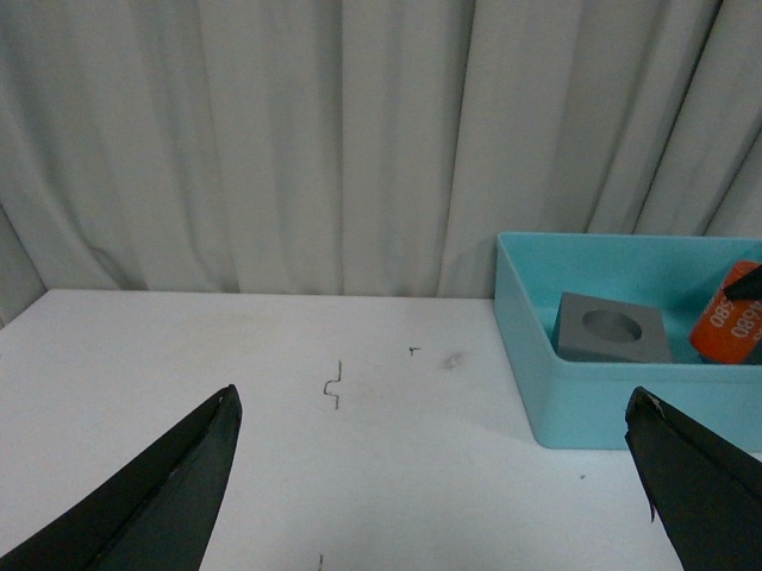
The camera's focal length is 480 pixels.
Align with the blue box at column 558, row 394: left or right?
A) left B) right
B) right
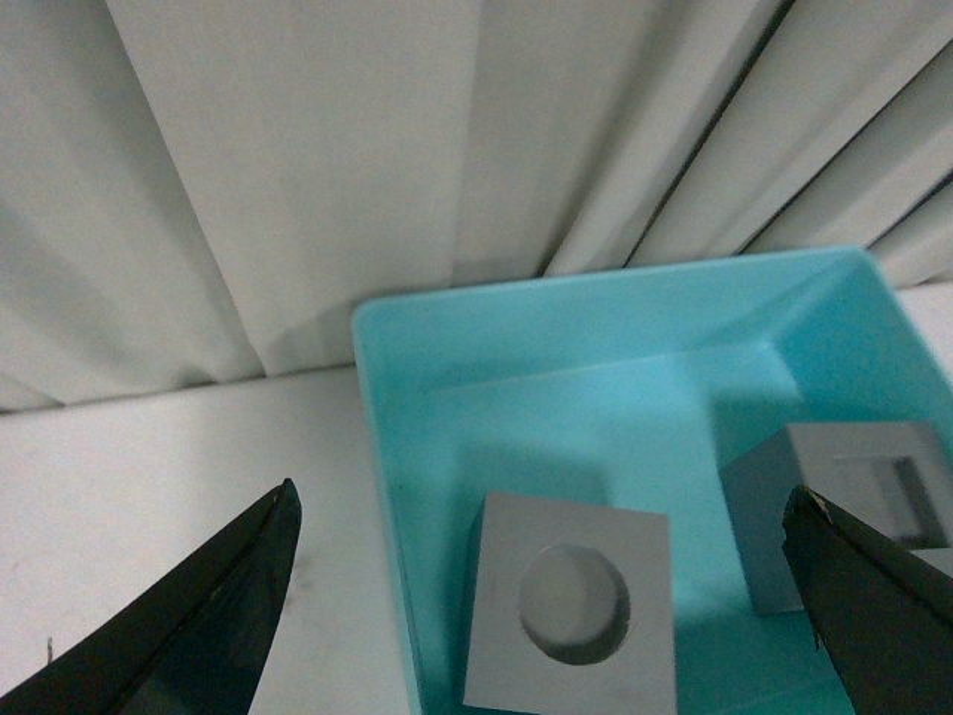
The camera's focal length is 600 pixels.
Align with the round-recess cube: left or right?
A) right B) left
A) right
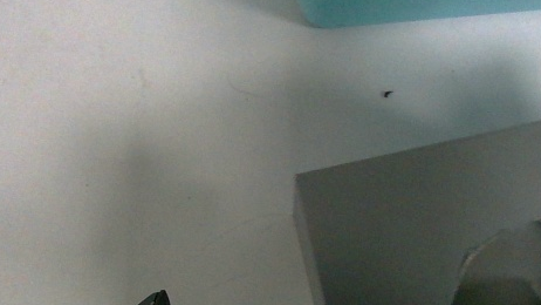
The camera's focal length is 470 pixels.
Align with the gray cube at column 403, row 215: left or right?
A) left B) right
B) right
